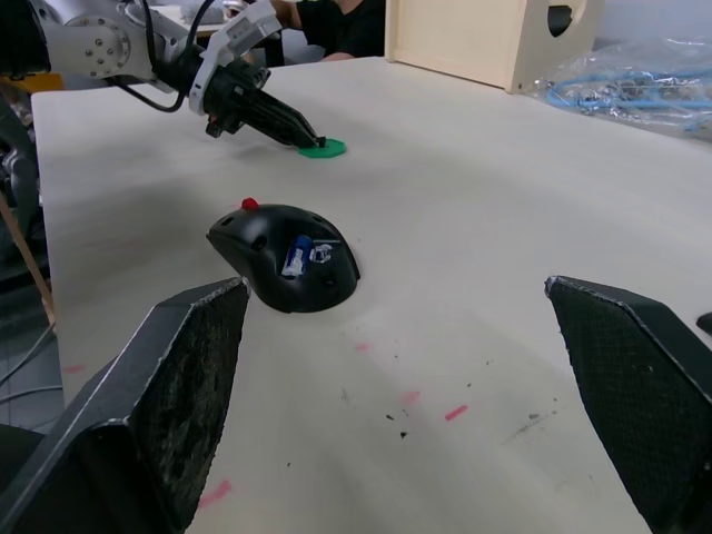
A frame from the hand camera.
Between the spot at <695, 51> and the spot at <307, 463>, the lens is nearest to the spot at <307, 463>.
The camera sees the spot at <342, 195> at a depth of 13.5 in.
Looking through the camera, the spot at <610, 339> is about 3.1 in away.
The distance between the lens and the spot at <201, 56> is 15.0 in.
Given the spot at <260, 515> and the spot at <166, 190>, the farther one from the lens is the spot at <166, 190>.
